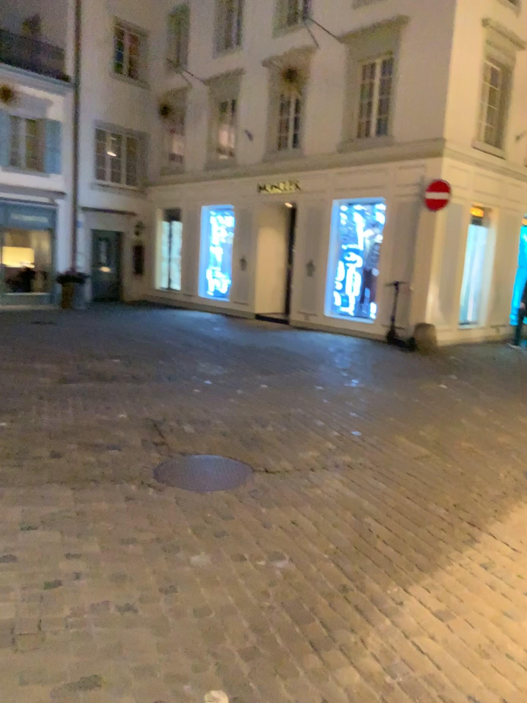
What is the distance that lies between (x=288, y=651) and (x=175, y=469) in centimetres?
217

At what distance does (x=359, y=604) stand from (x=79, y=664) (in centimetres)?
121

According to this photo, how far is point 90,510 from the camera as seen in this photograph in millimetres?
3506

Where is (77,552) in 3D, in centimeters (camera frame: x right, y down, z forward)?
(-94, 106, 299)

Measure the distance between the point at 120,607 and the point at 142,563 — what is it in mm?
384

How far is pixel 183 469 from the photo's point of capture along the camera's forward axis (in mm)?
4336

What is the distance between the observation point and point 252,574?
2.86 m

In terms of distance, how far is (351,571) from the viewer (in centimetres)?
294

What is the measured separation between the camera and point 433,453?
487 cm

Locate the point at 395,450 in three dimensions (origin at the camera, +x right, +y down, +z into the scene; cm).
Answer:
(111, 89, 493)

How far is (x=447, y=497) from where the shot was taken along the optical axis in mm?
3969

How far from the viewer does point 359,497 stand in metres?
3.94

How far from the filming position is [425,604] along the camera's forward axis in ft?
8.76

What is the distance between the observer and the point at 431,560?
3092mm

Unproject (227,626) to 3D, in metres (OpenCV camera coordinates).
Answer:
(-0.14, 1.16, 2.43)

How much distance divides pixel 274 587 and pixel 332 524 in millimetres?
835
